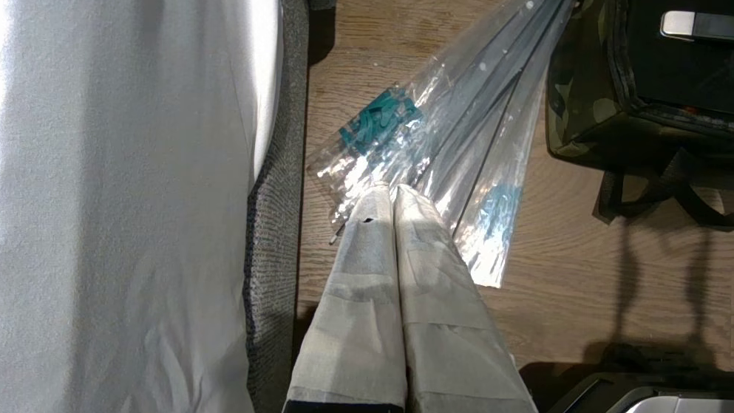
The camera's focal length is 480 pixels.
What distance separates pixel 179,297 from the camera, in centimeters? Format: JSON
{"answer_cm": 18.2}
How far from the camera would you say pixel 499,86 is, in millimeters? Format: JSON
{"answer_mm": 642}
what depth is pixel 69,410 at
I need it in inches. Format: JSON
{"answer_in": 4.5}
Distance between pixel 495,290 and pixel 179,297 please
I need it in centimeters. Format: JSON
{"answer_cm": 52.8}
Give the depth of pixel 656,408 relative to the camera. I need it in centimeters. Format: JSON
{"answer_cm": 37.9}
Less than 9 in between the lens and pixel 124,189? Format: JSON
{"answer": true}
